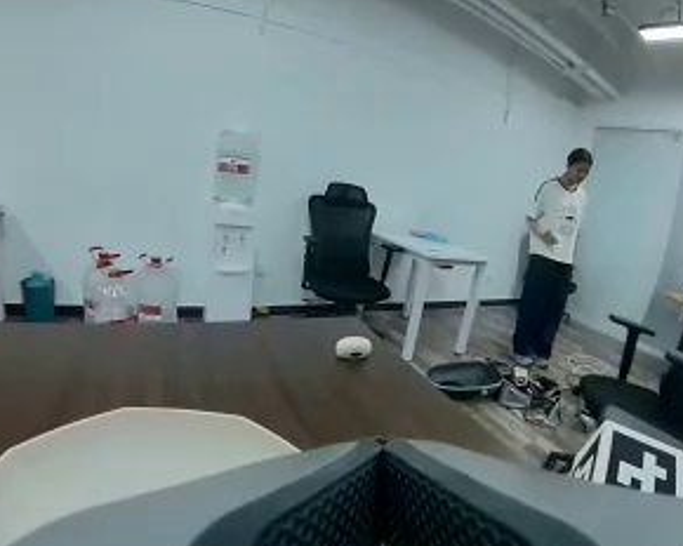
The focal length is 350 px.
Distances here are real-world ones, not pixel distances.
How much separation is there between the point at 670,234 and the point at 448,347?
3.185 metres

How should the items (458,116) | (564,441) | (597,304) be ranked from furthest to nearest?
1. (597,304)
2. (458,116)
3. (564,441)

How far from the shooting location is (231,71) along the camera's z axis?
93.89 inches

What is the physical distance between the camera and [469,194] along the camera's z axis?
3.617 m

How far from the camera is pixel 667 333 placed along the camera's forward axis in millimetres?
3131

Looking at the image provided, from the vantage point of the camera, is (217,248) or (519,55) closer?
(217,248)

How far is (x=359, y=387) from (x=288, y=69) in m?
2.668

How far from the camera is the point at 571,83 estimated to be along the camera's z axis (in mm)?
4118

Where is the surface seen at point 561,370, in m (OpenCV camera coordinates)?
(1.895, 0.864, 2.690)

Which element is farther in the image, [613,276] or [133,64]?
[613,276]

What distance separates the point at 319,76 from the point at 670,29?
10.604ft

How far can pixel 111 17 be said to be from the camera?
193.9 cm

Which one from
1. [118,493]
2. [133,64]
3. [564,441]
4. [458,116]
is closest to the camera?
[118,493]

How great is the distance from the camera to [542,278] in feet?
8.837

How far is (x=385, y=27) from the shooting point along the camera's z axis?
9.196ft

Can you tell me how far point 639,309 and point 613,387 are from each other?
124.20 inches

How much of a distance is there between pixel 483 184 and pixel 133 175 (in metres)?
3.345

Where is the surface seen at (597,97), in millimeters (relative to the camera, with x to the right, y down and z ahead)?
(3655, -2587, 4086)

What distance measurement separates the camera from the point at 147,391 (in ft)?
1.665

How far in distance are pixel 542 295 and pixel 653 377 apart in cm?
156.8

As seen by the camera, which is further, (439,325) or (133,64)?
(439,325)

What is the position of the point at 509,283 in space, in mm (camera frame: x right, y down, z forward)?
(2141, 138, 4231)

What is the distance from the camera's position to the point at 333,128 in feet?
9.236
